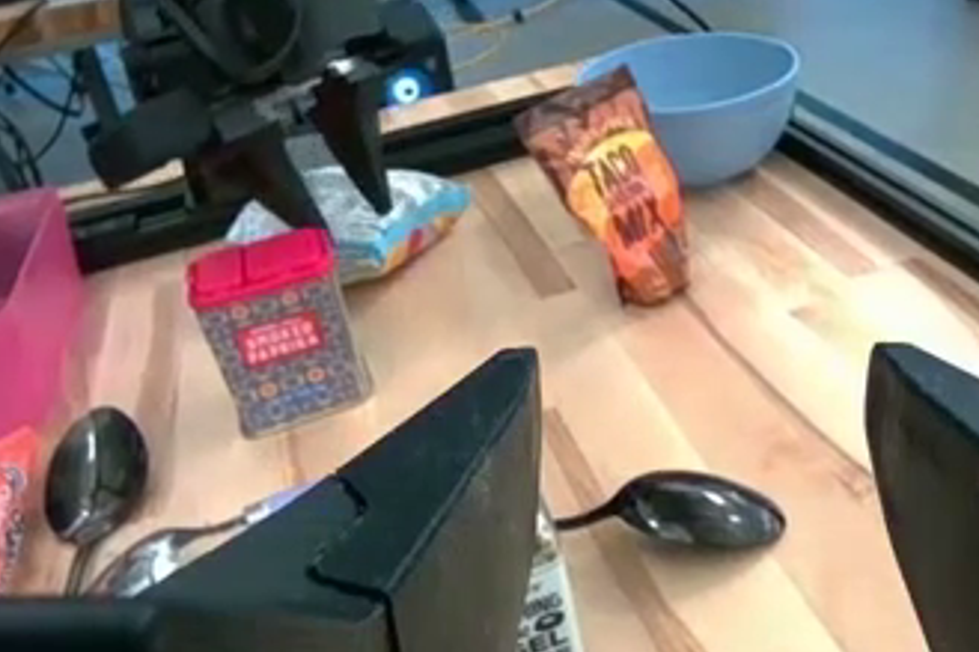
The orange snack packet lies roughly 41 cm from the fingertips.
In the left-right direction, the small red spice tin at (263, 287) is displaced from the claw by 18 cm left.
Aiming the end effector at the black spoon at (96, 465) requires, in the camera image, a move down.
Looking down the gripper's axis, the fingertips are behind the black spoon at (96, 465) by 27 cm.
The lateral shift required before the jaws line up with the black spoon at (96, 465) is 25 cm left.
